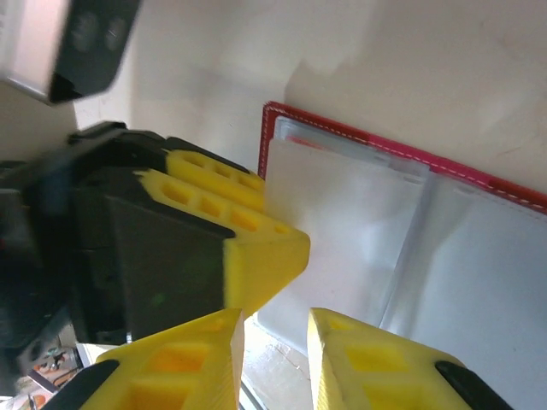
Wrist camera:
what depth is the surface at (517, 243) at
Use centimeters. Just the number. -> 8.7
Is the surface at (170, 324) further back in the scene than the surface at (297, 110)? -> Nope.
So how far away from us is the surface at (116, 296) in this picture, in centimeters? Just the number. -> 11.4
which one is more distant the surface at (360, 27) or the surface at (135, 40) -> surface at (135, 40)
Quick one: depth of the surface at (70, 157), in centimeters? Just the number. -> 10.6
